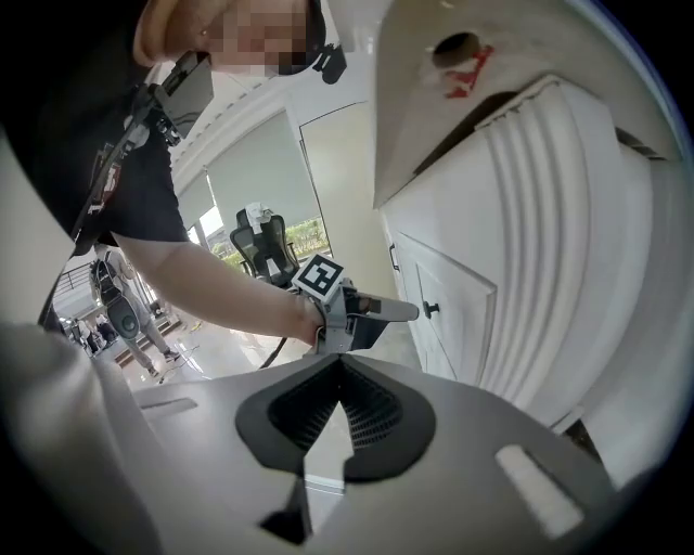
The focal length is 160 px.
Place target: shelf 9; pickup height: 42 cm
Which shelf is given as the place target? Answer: The place target is shelf 9.
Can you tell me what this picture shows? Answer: A fisheye view from a gripper shows a person in a dark short-sleeved top holding another gripper device up to a white cabinet door, with an office chair and another person in the bright room behind.
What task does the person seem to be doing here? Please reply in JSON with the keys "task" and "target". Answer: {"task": "reaching toward a cabinet door with a hand-held gripper, perhaps to open it", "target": "white cabinet door with a dark knob"}
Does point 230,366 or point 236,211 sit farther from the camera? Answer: point 236,211
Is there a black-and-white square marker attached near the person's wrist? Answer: Yes, a black-and-white square marker is mounted on the device by their wrist.
